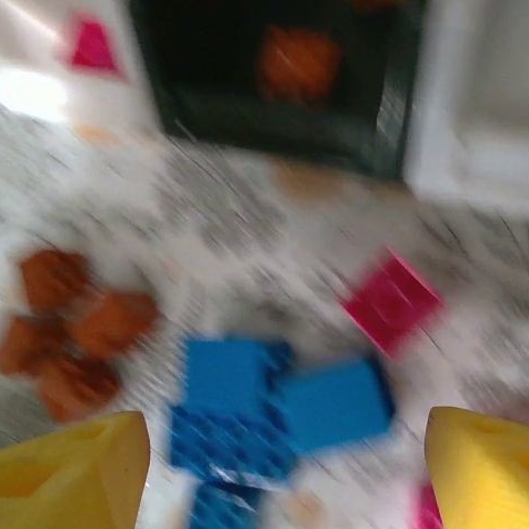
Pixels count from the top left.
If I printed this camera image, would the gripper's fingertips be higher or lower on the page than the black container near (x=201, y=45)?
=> lower
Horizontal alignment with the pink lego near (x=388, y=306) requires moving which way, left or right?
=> right
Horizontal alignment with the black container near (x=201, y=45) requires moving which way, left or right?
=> left
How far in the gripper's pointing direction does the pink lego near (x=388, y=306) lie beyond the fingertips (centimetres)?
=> approx. 8 centimeters
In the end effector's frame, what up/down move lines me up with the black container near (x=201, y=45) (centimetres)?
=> up 8 centimeters
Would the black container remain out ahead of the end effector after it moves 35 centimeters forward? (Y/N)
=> N
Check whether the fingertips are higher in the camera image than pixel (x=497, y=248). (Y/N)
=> N
